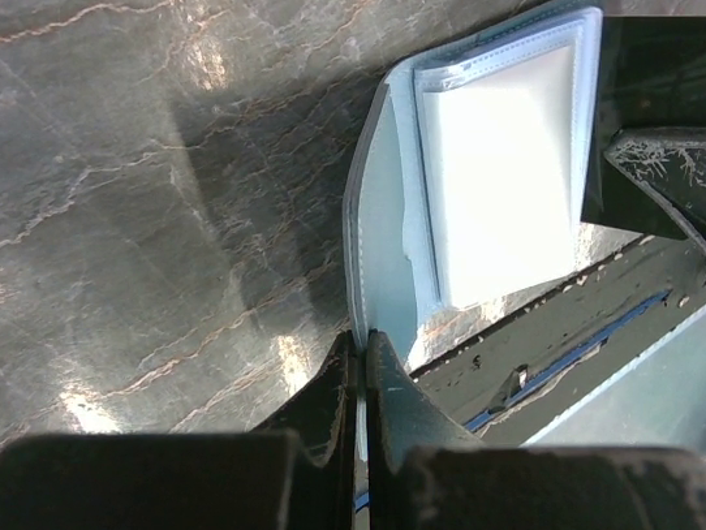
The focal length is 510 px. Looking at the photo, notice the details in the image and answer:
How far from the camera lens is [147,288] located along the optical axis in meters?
0.142

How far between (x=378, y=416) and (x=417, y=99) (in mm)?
110

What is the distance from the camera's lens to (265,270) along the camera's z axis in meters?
0.160

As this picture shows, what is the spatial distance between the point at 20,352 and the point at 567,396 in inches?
12.03

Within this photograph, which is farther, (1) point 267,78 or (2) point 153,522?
(1) point 267,78

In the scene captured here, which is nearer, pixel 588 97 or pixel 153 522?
pixel 153 522

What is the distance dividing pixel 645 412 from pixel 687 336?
0.269 feet

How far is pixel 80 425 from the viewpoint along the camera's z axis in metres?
0.149

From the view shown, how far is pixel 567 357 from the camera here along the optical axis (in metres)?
0.305

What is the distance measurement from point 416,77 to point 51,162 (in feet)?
0.332

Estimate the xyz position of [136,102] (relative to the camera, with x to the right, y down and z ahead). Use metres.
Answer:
(-0.050, -0.038, 0.120)

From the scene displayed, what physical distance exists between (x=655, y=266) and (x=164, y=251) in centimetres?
30.4

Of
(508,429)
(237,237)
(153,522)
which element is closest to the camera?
(153,522)

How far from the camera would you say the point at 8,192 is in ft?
0.374

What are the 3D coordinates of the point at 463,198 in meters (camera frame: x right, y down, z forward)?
(0.039, -0.024, 0.182)

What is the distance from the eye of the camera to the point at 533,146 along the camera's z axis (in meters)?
0.180

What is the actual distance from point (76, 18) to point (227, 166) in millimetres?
46

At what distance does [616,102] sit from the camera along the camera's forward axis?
182 mm

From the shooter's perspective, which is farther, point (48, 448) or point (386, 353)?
point (386, 353)

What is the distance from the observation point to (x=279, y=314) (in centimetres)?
17.1

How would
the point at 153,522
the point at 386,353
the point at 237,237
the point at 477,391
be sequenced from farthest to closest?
the point at 477,391 → the point at 237,237 → the point at 386,353 → the point at 153,522

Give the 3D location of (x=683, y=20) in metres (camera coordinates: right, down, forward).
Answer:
(0.105, -0.078, 0.159)

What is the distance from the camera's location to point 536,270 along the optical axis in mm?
211
